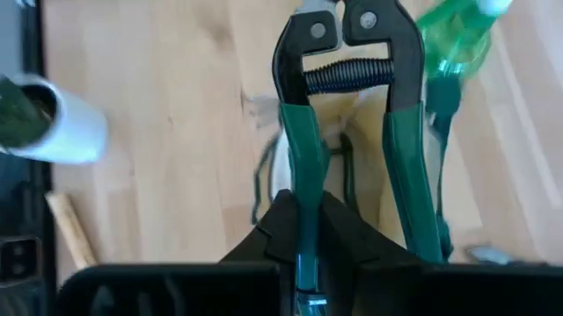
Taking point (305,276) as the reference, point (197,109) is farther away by 9.5 in.
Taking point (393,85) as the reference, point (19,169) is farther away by 8.9 in.
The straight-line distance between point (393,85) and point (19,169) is 15.9 in.
